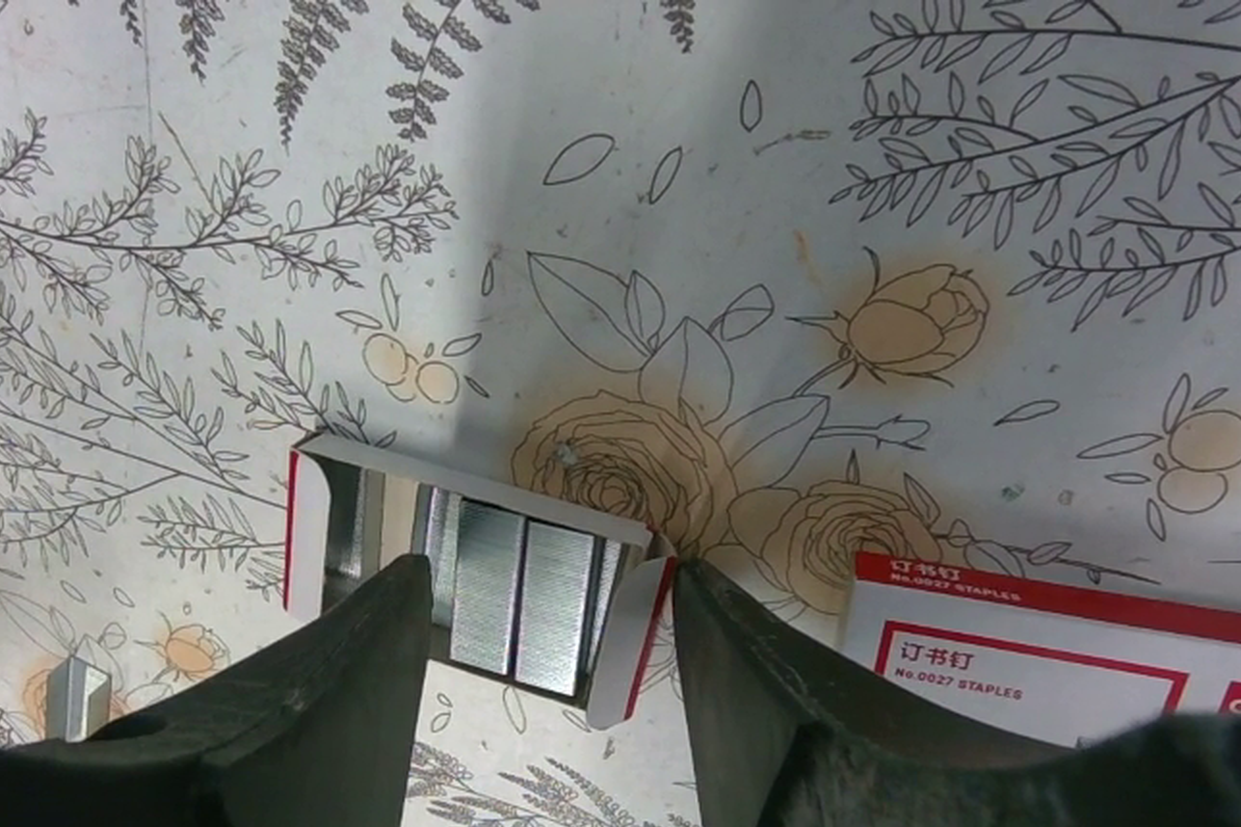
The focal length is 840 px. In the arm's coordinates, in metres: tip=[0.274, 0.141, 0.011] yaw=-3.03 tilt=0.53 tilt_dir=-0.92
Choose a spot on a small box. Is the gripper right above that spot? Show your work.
Small box: at (550, 569)
Spot straight below the gripper: (550, 574)
Error right in the picture ≈ 0.000 m
Error up in the picture ≈ 0.001 m
Picture right, in the arm's axes = (cos(yaw), sin(yaw)) = (cos(-3.03), sin(-3.03)) = (-0.994, -0.111)
Picture up, in the arm's axes = (-sin(yaw), cos(yaw)) = (0.111, -0.994)
Move = error right * picture right + error up * picture up = 0.000 * (-0.994, -0.111) + 0.001 * (0.111, -0.994) = (0.000, -0.001) m
Goal = tip + move = (0.274, 0.141) + (0.000, -0.001) = (0.274, 0.140) m
Distance to move = sqrt(0.000^2 + (-0.001)^2) = 0.001 m
Lined up (within 0.02 m)? 0.001 < 0.02, so yes
